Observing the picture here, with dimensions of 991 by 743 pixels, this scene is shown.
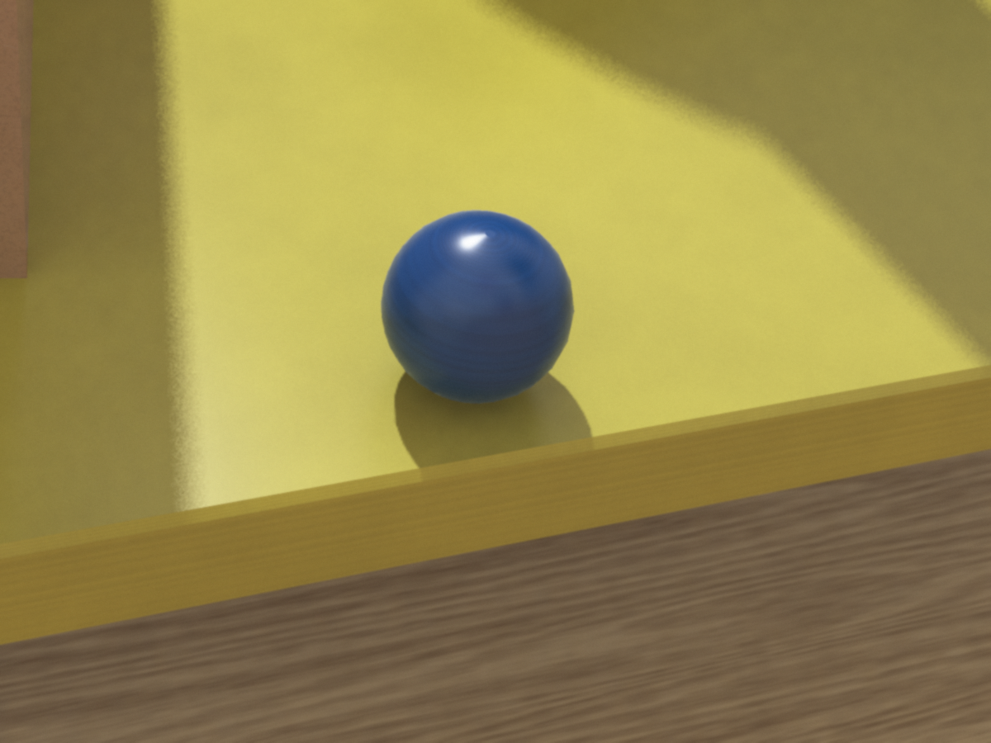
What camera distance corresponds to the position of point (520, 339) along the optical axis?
0.398 metres

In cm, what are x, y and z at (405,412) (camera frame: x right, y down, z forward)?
(-1.9, 0.9, 41.8)

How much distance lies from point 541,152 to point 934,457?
4.67 inches

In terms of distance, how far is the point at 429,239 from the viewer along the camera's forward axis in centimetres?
40.3

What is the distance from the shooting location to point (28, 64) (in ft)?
1.496

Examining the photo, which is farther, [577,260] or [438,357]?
[577,260]

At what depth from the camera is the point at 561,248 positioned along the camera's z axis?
46.2 centimetres

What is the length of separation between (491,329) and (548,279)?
1.6 centimetres

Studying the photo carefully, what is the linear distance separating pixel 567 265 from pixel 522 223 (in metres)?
0.051

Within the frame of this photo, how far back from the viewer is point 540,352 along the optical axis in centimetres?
40.2

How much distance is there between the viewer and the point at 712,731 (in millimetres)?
1527

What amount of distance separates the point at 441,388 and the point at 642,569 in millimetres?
1245

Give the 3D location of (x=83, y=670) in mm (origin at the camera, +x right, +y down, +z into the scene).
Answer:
(-306, 223, 1490)

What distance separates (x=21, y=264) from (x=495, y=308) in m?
0.107

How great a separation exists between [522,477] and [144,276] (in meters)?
0.094

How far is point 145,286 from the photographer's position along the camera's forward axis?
43.4 cm

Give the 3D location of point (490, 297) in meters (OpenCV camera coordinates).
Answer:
(-0.001, -0.015, 0.394)

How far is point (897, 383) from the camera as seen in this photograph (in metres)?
0.445

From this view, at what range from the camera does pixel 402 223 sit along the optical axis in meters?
0.461

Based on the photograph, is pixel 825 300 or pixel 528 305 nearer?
pixel 528 305

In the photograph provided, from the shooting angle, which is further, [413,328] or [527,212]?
[527,212]
